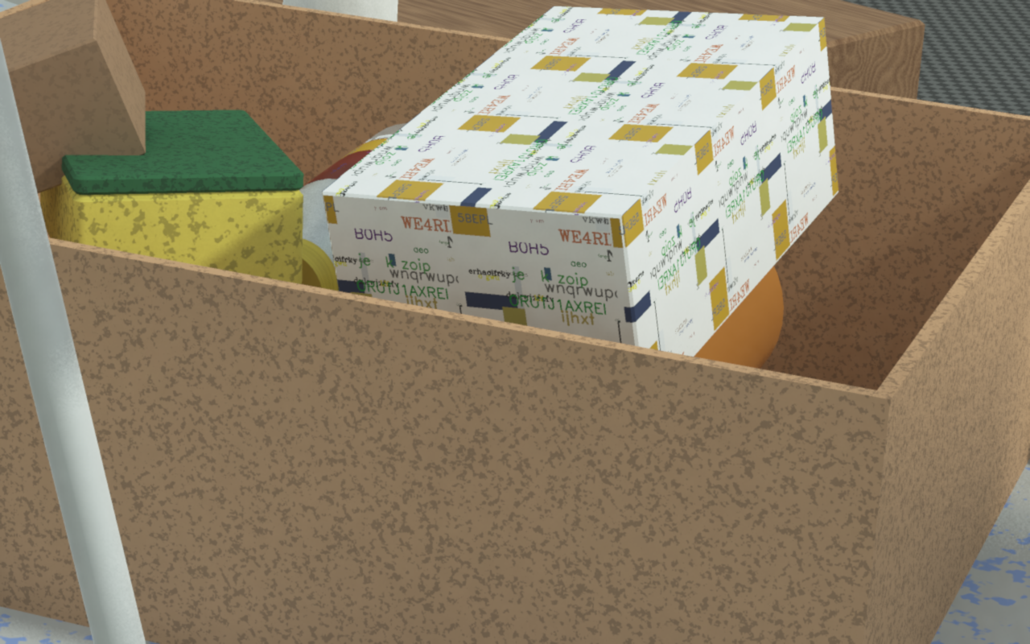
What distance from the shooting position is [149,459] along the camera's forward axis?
0.805 m

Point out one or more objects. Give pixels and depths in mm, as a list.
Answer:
- sponge (188,196): 868 mm

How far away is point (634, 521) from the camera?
0.754 meters

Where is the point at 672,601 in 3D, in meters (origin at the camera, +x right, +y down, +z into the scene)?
(0.043, 0.077, 0.757)

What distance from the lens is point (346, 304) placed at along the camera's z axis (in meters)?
0.765

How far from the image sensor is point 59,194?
899 mm

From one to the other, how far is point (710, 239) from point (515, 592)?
12.7cm

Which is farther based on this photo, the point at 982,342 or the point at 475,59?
the point at 475,59

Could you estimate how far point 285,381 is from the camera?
0.780 meters

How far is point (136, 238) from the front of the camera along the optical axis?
2.841ft

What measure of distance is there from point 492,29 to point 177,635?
63.10 inches

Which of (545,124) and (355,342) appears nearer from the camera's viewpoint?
(355,342)

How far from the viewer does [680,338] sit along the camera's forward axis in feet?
2.659

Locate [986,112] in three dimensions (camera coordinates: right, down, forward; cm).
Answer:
(17.0, -7.6, 99.0)

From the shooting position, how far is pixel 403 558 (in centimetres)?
78.4

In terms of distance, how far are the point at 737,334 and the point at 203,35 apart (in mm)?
293

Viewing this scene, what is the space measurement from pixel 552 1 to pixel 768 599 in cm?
178.6
